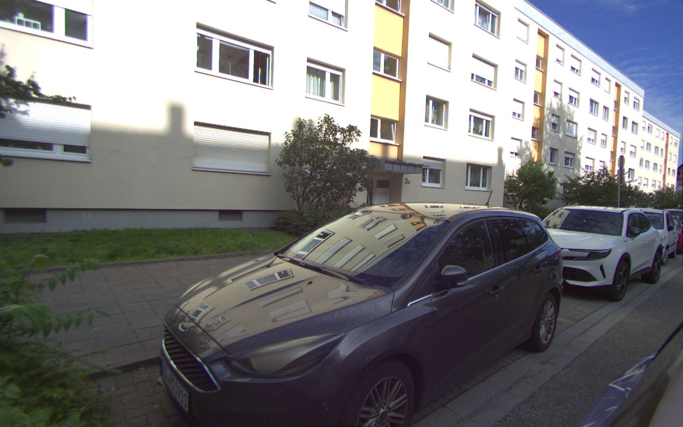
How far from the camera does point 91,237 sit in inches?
292

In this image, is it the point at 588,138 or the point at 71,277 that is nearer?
the point at 71,277

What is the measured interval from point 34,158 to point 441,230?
32.0ft

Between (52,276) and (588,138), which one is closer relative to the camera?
(52,276)

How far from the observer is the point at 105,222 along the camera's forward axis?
928 centimetres

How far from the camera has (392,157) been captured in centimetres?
1569

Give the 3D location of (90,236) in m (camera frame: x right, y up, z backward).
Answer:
(-5.25, -0.56, -7.52)

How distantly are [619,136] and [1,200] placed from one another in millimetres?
51123

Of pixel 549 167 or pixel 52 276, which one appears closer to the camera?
pixel 52 276

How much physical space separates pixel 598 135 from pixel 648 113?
28.0m

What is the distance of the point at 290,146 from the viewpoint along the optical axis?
10.5 meters

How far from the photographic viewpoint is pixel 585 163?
3410 cm

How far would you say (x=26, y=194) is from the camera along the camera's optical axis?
27.2 ft

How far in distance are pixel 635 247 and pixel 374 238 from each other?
17.2 ft

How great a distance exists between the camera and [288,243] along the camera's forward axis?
131 inches

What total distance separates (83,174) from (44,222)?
1.40m

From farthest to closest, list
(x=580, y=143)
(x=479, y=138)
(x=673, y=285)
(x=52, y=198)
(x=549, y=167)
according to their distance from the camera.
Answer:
1. (x=580, y=143)
2. (x=549, y=167)
3. (x=479, y=138)
4. (x=52, y=198)
5. (x=673, y=285)

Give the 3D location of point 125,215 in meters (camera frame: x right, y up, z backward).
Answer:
(-5.72, -0.16, -9.57)

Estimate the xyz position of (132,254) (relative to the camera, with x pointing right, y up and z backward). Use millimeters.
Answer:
(-3820, -816, -6605)

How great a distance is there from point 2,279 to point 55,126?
5.19 metres

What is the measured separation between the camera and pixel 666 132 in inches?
2381

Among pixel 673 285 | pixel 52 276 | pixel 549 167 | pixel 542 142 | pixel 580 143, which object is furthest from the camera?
pixel 580 143

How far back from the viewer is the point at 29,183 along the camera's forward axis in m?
8.30
